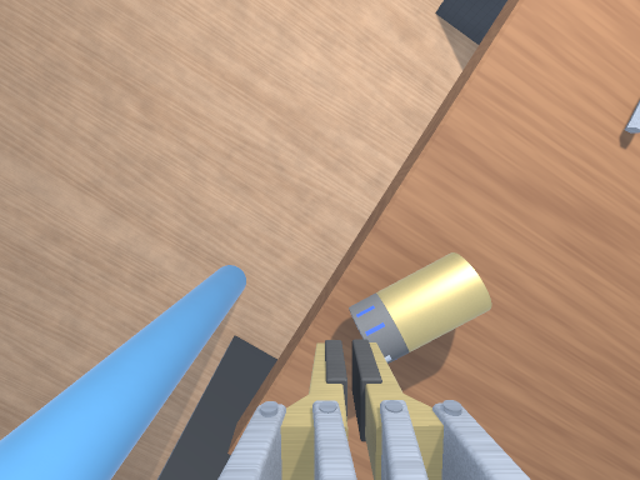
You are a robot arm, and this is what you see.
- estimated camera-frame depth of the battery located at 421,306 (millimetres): 149
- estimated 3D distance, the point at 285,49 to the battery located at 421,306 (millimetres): 875
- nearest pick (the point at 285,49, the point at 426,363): point at 426,363
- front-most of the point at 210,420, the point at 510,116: point at 510,116
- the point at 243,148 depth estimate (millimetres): 863
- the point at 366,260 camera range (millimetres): 178
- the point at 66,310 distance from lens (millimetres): 895
